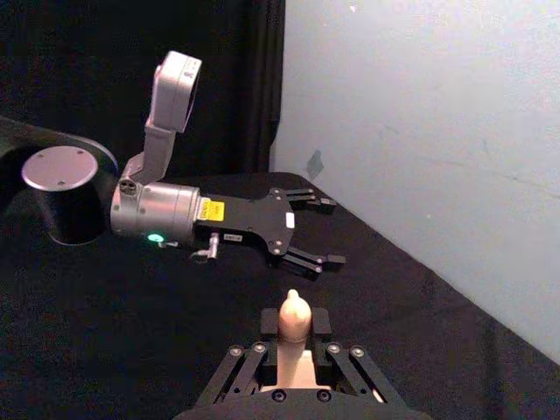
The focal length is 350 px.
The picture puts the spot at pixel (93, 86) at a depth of 79.3 centimeters.
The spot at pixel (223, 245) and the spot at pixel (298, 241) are 12.6 centimeters apart.
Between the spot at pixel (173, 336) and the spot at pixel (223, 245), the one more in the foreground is the spot at pixel (173, 336).
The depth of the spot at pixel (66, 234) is 31.0 centimeters.
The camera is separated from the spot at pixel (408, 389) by 34.5 centimeters.
